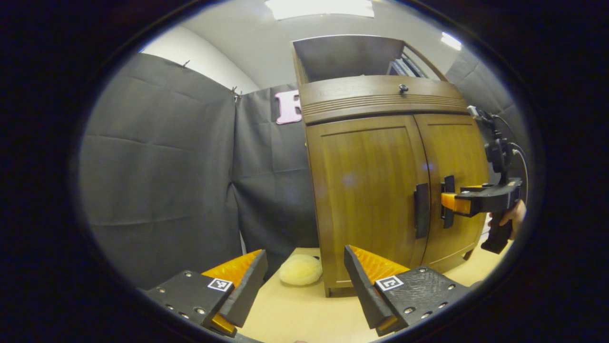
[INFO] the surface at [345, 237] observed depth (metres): 0.261
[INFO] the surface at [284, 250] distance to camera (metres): 0.633
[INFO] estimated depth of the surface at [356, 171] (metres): 0.260
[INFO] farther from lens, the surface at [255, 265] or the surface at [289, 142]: surface at [289, 142]
